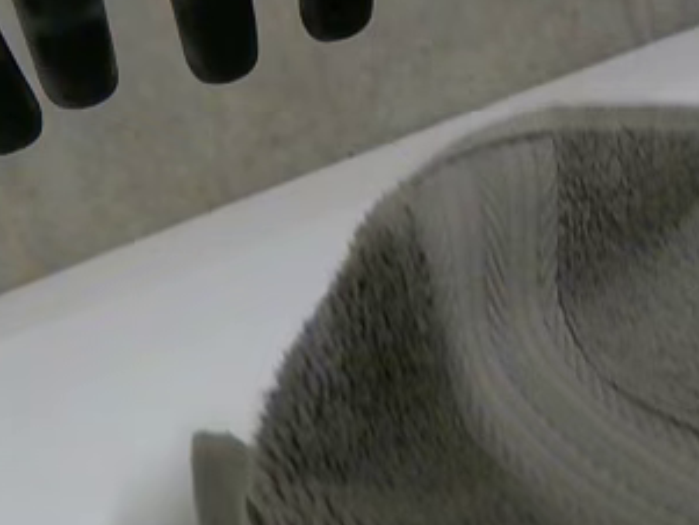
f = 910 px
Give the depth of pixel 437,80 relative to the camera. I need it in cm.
about 66.5 centimeters
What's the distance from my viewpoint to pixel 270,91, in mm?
about 655 millimeters
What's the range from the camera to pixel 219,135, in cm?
about 65.9 centimeters
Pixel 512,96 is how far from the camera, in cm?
about 67.1 centimeters
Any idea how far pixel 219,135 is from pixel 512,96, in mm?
about 210 millimeters
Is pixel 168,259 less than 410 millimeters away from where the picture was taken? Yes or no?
no
